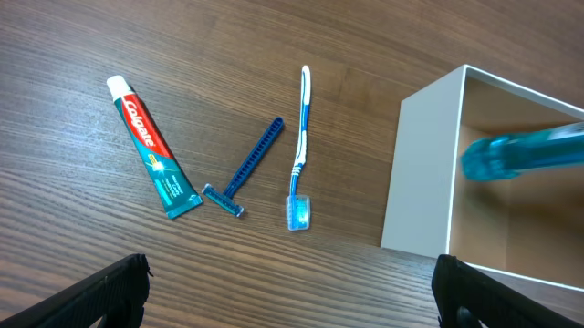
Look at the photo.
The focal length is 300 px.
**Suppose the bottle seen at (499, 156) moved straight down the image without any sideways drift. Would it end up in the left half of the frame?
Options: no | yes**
no

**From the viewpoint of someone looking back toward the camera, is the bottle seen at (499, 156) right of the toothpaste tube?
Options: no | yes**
no

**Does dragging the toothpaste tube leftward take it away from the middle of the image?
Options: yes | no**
yes

